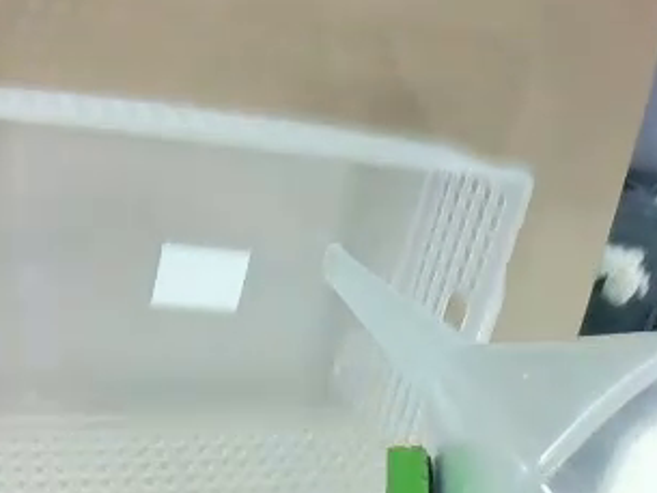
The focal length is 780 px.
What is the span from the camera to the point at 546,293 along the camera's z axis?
0.534 metres

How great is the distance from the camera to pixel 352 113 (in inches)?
16.63

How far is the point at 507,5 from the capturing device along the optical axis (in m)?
0.427

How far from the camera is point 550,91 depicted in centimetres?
46.3

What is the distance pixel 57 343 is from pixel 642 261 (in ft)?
3.786

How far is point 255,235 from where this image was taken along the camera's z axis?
43.1cm

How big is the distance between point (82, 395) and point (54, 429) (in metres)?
0.029

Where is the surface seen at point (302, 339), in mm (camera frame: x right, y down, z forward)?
(-16, 56, 472)

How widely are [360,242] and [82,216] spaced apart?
0.163m

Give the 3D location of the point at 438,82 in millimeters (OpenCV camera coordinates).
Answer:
(61, -94, 433)

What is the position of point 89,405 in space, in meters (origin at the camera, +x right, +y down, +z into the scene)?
(-0.141, 0.091, 0.434)

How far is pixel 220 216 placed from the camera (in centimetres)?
41.9

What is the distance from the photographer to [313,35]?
396mm

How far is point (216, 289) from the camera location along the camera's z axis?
0.436 meters

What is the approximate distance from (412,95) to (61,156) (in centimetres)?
19.3

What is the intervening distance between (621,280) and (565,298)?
0.813 meters

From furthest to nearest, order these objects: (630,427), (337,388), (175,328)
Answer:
(337,388)
(175,328)
(630,427)

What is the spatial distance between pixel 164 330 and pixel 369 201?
0.139 m

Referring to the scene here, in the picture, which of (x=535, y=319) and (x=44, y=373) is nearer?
(x=44, y=373)

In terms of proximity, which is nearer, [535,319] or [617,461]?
[617,461]

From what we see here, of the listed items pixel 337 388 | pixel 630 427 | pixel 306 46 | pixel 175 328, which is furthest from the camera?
pixel 337 388

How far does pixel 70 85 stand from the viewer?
14.19 inches
